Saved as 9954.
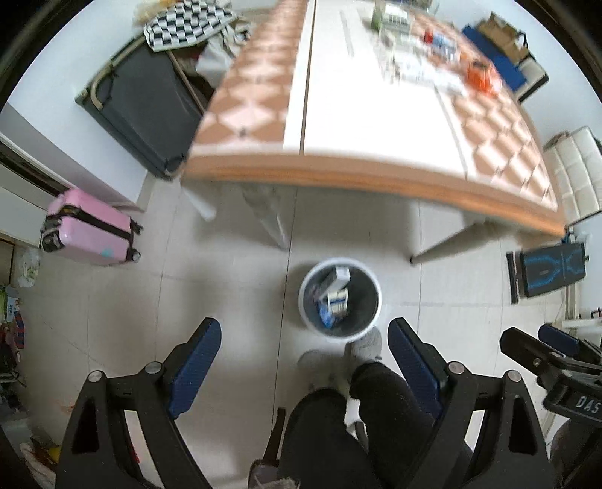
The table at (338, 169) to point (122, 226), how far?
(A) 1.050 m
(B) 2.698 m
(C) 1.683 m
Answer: (A)
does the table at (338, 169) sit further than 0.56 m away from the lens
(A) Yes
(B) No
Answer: (B)
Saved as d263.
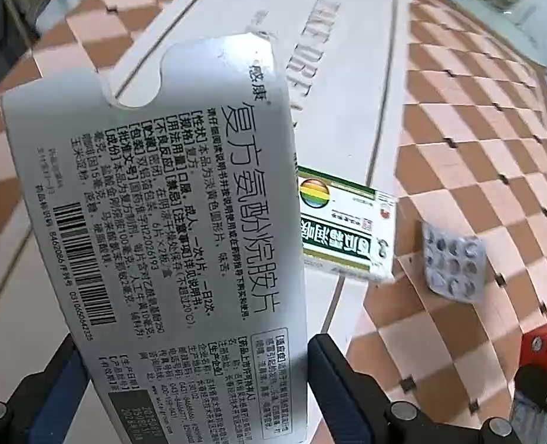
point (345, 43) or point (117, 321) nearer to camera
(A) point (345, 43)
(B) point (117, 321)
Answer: (B)
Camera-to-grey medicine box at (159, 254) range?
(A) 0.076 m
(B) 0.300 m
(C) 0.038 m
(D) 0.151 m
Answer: (A)
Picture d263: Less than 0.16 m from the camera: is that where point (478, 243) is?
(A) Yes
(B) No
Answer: (B)
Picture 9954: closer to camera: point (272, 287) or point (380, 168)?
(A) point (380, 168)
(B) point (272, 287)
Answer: (A)
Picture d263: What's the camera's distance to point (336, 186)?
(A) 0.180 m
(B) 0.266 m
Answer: (B)
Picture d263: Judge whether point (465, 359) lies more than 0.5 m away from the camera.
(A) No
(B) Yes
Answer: (A)
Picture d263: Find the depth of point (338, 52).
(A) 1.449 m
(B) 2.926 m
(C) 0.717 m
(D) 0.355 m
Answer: (D)
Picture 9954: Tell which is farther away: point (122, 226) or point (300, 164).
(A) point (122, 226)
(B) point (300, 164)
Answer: (A)
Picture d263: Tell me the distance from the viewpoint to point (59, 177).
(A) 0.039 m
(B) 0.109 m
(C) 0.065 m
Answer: (C)
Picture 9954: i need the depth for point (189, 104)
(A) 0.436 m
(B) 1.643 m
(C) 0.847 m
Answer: (C)
